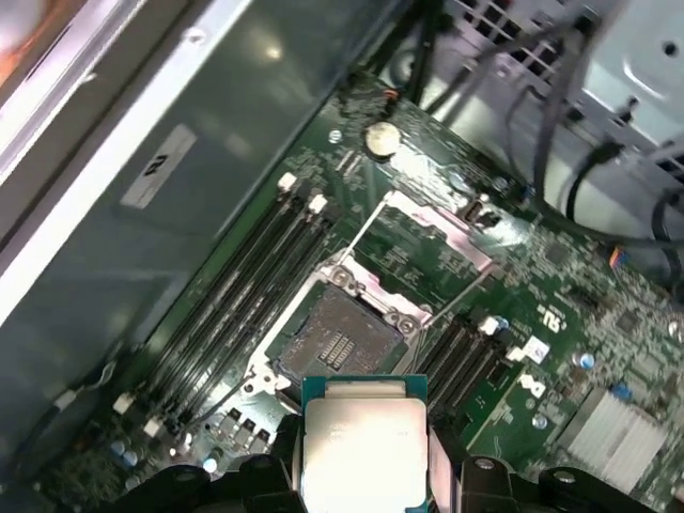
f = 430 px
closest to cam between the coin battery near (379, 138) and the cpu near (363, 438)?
The cpu, by the look of it.

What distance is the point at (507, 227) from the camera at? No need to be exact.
I'd estimate 0.25 m.

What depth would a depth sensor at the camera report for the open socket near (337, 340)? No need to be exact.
About 0.24 m.

